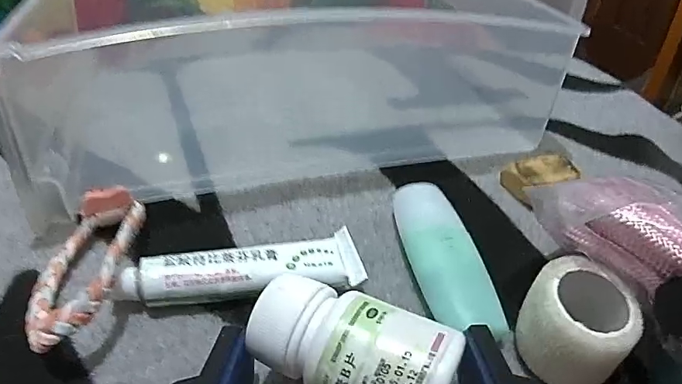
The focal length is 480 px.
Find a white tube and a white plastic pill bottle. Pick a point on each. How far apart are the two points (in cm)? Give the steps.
White tube: at (217, 274), depth ≈ 14.2 cm
White plastic pill bottle: at (372, 358), depth ≈ 10.3 cm
Offset across the image ≈ 4.9 cm
Depth offset = 14.2 - 10.3 = 3.9 cm
Distance = √(offset across the image² + depth offset²) = √(4.9² + 3.9²) = 6.3 cm
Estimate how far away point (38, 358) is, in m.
0.119
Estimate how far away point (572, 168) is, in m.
0.216
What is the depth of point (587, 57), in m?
2.224
